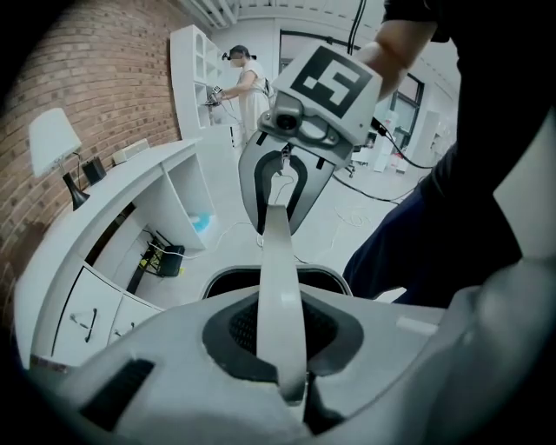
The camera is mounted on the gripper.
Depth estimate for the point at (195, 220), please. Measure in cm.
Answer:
104.7
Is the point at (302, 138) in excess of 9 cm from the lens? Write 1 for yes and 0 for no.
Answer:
1
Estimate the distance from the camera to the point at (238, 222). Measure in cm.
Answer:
118.9
